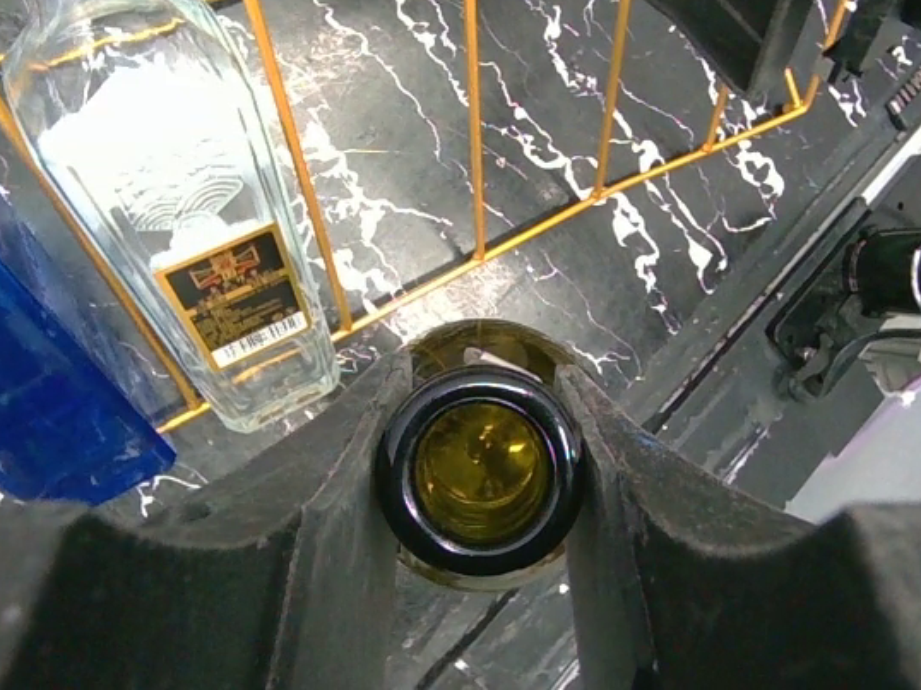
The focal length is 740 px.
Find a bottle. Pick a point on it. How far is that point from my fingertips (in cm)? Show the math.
Where the fingertips would meet: at (479, 374), depth ≈ 14.9 cm
Bottle: at (124, 74), depth ≈ 20.6 cm
Forward = object depth - fingertip depth = 20.6 - 14.9 = 5.7 cm
Right of the fingertips ≈ -10.1 cm
Down from the fingertips ≈ -7.7 cm
Distance = √(forward² + right² + down²) = √(5.7² + (-10.1)² + (-7.7)²) = 13.9 cm
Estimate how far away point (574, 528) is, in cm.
11.6
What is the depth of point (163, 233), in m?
0.24
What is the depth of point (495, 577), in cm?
10.6
